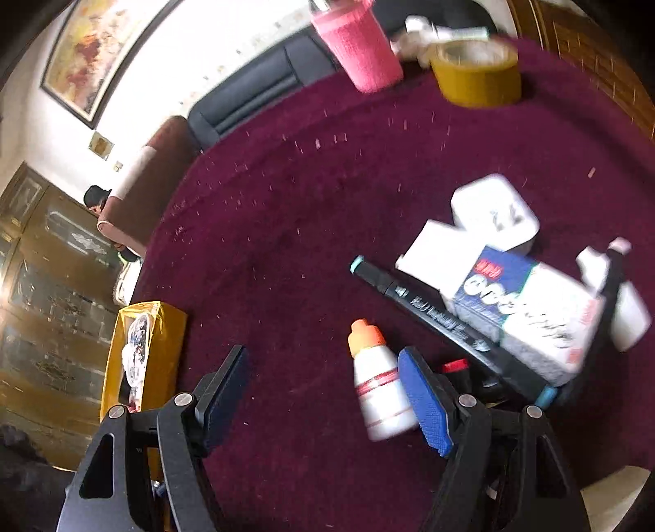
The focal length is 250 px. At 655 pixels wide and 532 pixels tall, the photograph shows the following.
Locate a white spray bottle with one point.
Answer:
[622,303]

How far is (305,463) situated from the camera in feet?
0.452

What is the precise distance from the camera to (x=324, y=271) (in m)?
0.194

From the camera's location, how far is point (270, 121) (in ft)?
1.331

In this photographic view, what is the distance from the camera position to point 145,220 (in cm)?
114.1

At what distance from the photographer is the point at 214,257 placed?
29.4 cm

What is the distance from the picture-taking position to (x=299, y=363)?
173 millimetres

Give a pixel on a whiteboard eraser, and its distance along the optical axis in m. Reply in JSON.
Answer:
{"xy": [529, 312], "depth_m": 0.077}

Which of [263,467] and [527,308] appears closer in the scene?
[527,308]

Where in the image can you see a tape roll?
(476, 74)

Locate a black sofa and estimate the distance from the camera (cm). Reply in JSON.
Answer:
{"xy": [254, 93], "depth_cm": 104.2}

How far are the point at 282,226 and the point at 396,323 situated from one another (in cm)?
15.2

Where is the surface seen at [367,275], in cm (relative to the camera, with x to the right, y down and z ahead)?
(2.8, -0.5, 15.8)

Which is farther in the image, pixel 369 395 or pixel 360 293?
pixel 360 293

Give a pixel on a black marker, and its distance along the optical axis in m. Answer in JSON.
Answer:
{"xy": [433, 319], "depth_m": 0.120}

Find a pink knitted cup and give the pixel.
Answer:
(360, 49)

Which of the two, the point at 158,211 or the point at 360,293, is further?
the point at 158,211

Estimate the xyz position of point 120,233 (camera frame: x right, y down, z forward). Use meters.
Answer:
(-1.110, -0.267, 1.021)

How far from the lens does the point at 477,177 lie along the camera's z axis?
0.501ft

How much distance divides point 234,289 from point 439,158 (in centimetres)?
22.9

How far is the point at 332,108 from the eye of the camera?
30.2cm

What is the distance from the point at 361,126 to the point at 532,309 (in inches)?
10.28

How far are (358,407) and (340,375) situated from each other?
24mm
